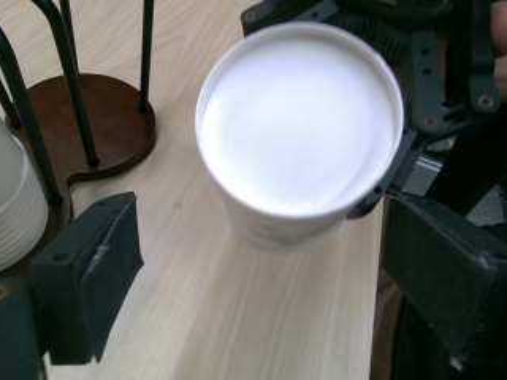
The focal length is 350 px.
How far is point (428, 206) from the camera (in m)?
0.085
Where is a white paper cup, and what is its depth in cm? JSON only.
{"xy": [298, 111], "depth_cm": 9.2}
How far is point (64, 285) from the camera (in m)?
0.064
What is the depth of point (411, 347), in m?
0.273
